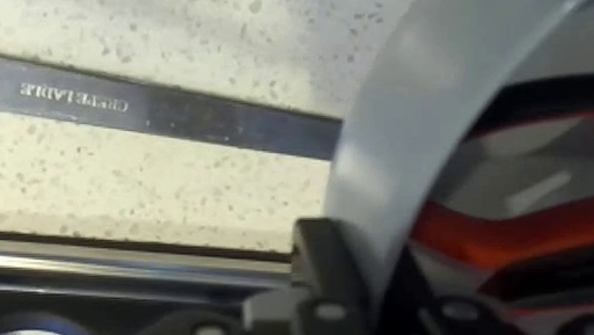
**Q: distance between the spot at [367, 45] and the spot at [316, 41]? Give it in centimetres. Return JSON.**
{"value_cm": 1.8}

**The spot at [367, 45] is how far from the camera? Give it in centimetres. Return JSON.**
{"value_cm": 29.7}

**Looking at this photo, is the spot at [517, 233] farther from the camera than the spot at [299, 114]? Return JSON.**
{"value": false}

**Guess how far the spot at [111, 326] is from the lens. Give it in centimetres. Return JSON.**
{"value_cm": 28.9}

**Checking: how far is the spot at [163, 100] from my camera right now? Give it in centimetres. Return JSON.**
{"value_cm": 29.2}

**Give the depth of the spot at [316, 41] relative to the camera. Give it in centimetres. Return JSON.**
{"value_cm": 29.3}

**If you stretched a string from the spot at [299, 114] straight to the spot at [163, 100], how long would it be? Give it in centimetres. Return JSON.**
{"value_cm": 4.8}

